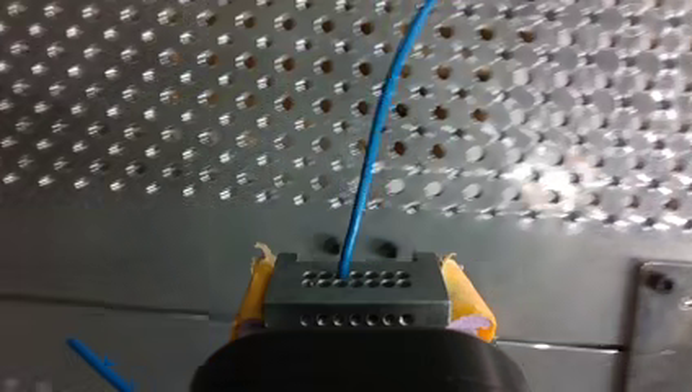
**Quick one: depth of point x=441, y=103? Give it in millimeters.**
251

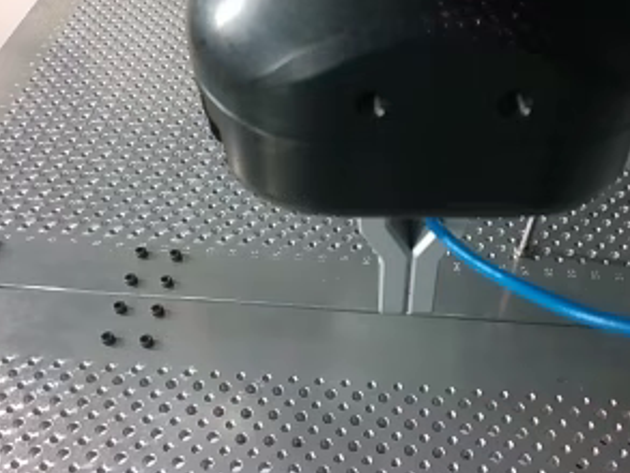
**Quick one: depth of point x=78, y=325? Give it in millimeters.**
536

